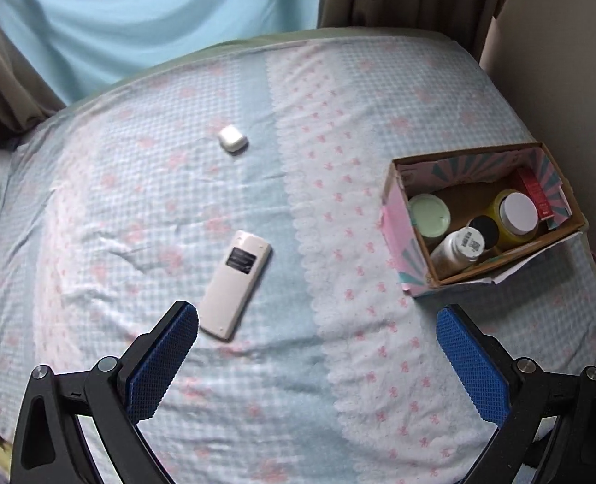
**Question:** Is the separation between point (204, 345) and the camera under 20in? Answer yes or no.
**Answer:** yes

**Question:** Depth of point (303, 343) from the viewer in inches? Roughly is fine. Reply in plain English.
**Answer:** That's 14in.

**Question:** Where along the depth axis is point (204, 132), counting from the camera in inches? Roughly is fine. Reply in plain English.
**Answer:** Its depth is about 20in.

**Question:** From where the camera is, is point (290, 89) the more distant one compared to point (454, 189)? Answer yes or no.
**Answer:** yes

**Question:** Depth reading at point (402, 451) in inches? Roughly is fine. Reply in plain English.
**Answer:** 11in or so.

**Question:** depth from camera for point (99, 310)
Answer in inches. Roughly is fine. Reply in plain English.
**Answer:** 16in or so.

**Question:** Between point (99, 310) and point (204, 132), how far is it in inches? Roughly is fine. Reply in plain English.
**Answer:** They're about 15in apart.

